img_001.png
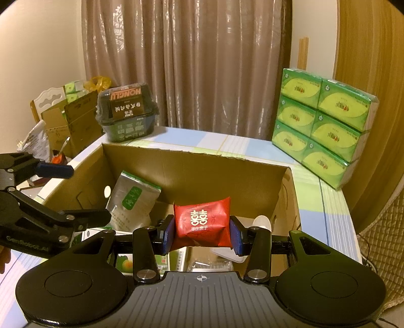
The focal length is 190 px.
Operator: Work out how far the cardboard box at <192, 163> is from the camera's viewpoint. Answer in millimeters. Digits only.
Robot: 308
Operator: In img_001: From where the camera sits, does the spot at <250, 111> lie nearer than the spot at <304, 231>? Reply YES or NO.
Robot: NO
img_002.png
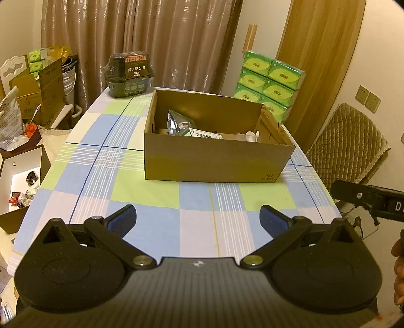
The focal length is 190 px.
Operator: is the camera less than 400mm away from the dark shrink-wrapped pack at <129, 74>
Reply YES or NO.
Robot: NO
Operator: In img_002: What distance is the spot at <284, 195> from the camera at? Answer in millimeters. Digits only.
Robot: 436
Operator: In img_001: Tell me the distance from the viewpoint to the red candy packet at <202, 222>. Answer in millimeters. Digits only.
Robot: 125
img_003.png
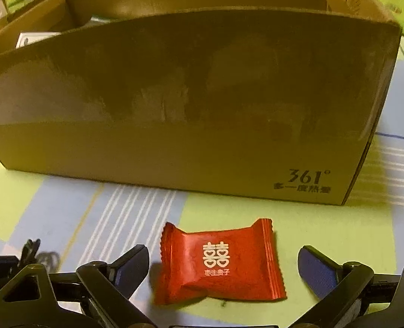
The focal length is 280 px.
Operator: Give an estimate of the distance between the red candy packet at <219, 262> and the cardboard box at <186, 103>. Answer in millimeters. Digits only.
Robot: 83
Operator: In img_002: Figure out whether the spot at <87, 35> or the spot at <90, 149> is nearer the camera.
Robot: spot at <90, 149>
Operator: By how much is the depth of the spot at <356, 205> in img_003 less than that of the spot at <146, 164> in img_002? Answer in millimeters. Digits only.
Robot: 197
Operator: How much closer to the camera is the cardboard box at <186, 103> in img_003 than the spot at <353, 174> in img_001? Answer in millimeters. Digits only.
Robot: 430
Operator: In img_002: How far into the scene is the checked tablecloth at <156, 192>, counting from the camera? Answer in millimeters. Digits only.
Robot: 379
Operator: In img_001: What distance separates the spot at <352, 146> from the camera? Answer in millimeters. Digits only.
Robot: 326
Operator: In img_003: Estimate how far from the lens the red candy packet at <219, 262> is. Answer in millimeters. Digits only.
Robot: 142
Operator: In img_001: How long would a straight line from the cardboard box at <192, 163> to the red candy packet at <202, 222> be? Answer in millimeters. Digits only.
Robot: 191
